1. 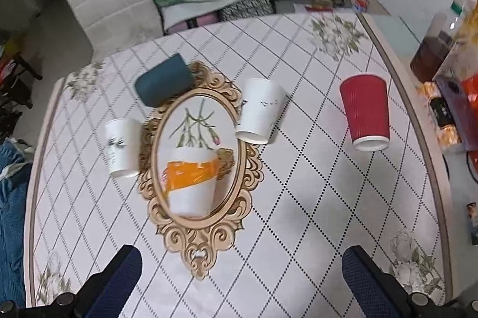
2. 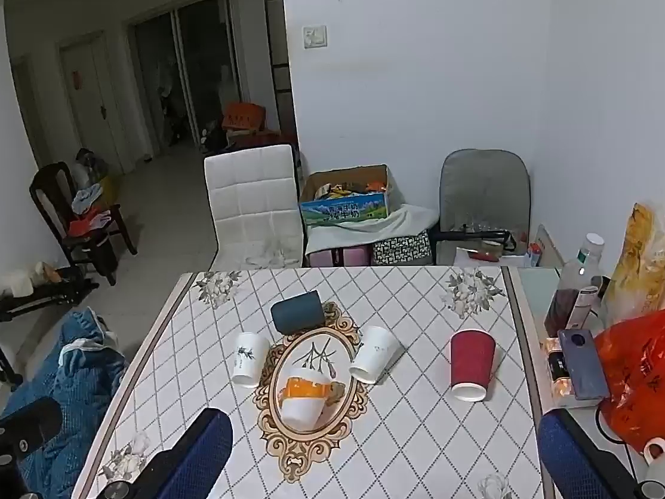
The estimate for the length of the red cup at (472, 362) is 5.1 in.
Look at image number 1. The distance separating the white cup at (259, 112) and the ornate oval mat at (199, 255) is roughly 9.3 in.
